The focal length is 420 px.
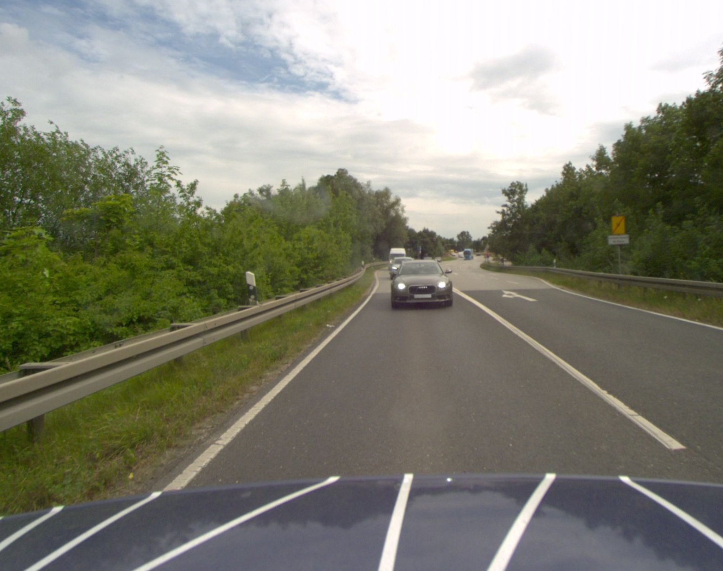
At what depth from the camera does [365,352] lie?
7478 millimetres

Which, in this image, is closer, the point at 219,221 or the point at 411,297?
the point at 219,221

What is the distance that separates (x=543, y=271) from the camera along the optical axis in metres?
32.6

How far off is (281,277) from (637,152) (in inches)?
1151

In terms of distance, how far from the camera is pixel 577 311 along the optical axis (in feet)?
36.4

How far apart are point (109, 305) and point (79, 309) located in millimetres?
783

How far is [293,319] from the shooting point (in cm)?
1073

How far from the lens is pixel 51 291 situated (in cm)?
627

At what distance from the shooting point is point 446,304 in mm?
13001

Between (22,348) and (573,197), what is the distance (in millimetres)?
46027

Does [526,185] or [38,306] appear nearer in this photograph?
[38,306]

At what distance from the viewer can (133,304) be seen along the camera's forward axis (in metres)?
7.75

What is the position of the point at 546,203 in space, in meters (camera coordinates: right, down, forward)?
(22.10, -9.66, 47.04)

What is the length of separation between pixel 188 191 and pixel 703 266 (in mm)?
15001

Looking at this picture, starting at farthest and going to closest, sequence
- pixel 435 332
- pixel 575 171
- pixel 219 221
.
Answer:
pixel 575 171, pixel 219 221, pixel 435 332

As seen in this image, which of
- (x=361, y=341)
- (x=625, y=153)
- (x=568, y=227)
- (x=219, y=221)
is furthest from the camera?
(x=568, y=227)

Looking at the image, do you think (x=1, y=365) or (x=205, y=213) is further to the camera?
(x=205, y=213)

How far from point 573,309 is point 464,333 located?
4.79 m

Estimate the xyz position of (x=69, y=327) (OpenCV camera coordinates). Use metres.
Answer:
(-4.13, 0.58, 6.62)

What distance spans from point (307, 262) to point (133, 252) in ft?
28.0

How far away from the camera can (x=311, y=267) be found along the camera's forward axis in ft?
62.1

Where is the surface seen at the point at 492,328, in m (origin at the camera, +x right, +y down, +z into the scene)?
(2.93, 0.95, 9.00)

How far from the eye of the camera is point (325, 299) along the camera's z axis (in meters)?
12.4
